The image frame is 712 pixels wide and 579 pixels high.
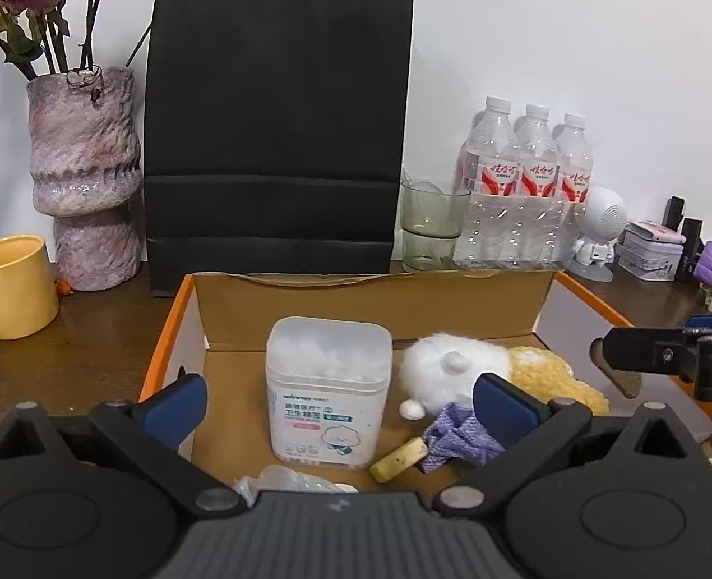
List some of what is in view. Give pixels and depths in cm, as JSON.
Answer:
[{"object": "yellow block", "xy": [400, 459], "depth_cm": 22.3}, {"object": "white cotton-swab tub", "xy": [329, 392], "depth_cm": 21.0}, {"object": "yellow mug", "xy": [4, 288], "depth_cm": 28.3}, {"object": "black paper bag", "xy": [276, 128], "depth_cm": 36.8}, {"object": "purple cloth", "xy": [458, 440], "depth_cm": 21.7}]

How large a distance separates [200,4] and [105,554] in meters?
0.420

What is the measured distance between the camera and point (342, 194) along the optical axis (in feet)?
1.315

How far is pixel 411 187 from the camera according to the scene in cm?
50.7

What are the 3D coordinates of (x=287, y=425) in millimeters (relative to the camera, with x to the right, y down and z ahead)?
(-38, 76, 223)

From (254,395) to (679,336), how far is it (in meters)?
0.267

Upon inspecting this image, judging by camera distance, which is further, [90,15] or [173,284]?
[173,284]

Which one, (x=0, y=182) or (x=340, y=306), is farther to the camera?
(x=0, y=182)

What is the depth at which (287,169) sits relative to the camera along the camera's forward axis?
1.264ft

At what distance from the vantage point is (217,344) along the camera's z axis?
1.084 ft

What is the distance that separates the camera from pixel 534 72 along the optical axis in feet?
1.579

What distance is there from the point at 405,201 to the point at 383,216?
9.0cm

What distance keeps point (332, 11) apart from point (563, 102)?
1.201ft

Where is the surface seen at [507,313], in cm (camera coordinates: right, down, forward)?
(14.3, 2.3, 37.8)

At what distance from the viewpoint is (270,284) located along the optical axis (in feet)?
1.045

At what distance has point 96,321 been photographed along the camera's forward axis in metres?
0.355

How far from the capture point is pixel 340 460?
0.232 metres

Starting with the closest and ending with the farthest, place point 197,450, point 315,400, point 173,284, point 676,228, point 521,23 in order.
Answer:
point 315,400 → point 197,450 → point 173,284 → point 521,23 → point 676,228
